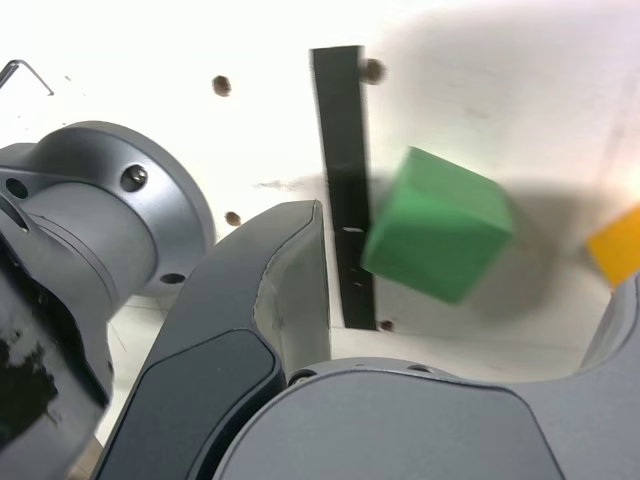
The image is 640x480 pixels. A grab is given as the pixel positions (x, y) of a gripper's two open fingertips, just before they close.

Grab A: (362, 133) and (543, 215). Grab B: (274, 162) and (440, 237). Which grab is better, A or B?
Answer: A

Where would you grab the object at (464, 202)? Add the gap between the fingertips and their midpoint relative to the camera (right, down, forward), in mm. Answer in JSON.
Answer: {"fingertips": [[357, 262], [533, 143]], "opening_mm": 88, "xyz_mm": [49, -12, 163]}

